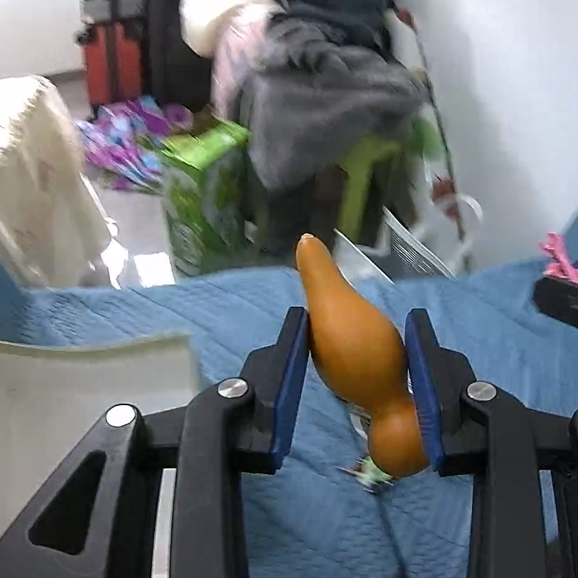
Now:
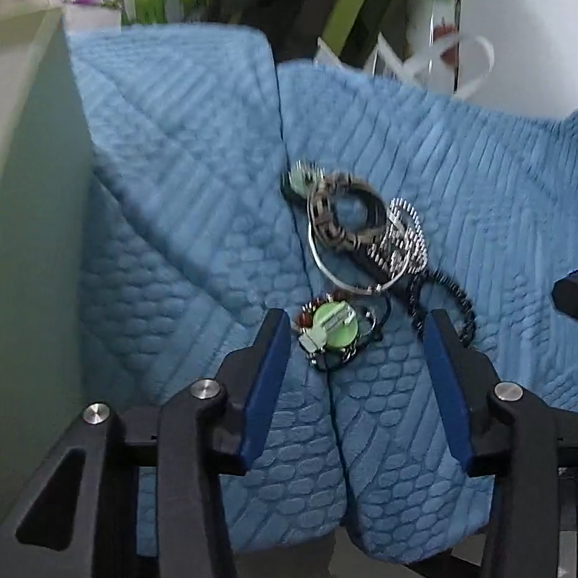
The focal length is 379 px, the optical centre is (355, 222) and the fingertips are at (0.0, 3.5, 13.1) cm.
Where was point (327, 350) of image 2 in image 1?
[376, 482]
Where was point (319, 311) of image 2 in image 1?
[367, 462]
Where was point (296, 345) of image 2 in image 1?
[356, 482]
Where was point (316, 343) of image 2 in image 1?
[368, 480]
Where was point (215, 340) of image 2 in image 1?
[308, 486]
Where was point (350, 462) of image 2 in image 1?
[397, 542]
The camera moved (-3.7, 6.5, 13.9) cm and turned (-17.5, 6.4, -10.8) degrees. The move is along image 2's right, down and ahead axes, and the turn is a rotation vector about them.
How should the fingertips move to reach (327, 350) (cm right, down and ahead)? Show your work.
Same point in image 1: (376, 482)
Lens distortion: too large to triangulate
Estimated depth ≈ 18.5 cm
Right of the camera ≈ -1.5 cm
Down from the camera ≈ 6.5 cm
From the fingertips = (right, down, depth) - fingertips = (-1.5, 6.5, 18.5) - (0.0, 3.5, 13.1) = (-1.5, 3.0, 5.4) cm
Between the fingers? no
